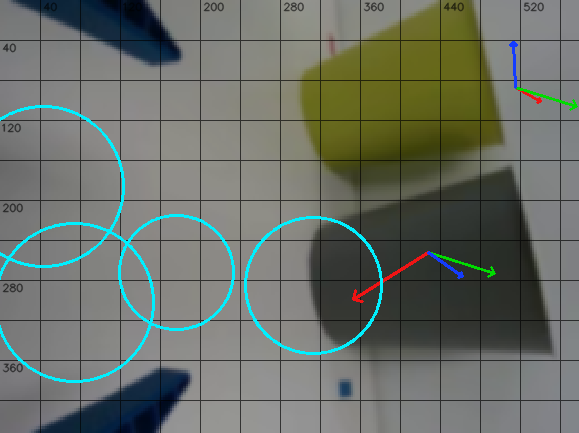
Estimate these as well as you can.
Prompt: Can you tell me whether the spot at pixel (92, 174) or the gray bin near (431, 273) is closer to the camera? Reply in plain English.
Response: Checking the spot at pixel (92, 174) against the gray bin near (431, 273), the one with less depth is the spot at pixel (92, 174).

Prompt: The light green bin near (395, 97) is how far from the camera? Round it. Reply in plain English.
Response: The camera is separated from the light green bin near (395, 97) by 50 centimeters.

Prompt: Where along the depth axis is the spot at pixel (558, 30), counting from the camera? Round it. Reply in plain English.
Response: The estimated depth of the spot at pixel (558, 30) from the camera is 57 centimeters.

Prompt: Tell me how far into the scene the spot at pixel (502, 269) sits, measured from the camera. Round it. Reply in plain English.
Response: The distance between the lens and the spot at pixel (502, 269) is 37 centimeters.

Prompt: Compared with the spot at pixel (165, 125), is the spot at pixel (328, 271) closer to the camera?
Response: no

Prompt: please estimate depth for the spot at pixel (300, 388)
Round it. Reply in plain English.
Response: The spot at pixel (300, 388) lies at roughly 42 centimeters from the camera.

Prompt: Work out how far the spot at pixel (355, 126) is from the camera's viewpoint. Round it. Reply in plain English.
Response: The camera is separated from the spot at pixel (355, 126) by 53 centimeters.

